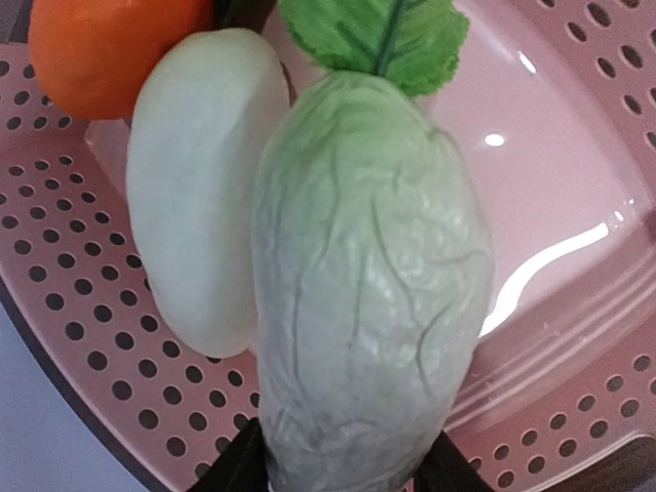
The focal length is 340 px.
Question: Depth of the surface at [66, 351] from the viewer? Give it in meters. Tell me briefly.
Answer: The range from the camera to the surface at [66, 351] is 0.099 m.

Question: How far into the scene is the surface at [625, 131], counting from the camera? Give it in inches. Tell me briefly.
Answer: Relative to the camera, the surface at [625, 131] sits at a depth of 3.4 in.

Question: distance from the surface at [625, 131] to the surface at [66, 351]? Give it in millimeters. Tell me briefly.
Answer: The straight-line distance between the surface at [625, 131] and the surface at [66, 351] is 220 mm.

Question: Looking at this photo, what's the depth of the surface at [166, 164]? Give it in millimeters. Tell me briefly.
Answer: The surface at [166, 164] has a depth from the camera of 92 mm.

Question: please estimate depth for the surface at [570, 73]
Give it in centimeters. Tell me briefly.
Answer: In camera coordinates, the surface at [570, 73] has a depth of 9.4 cm.

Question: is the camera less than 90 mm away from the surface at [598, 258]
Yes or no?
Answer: No

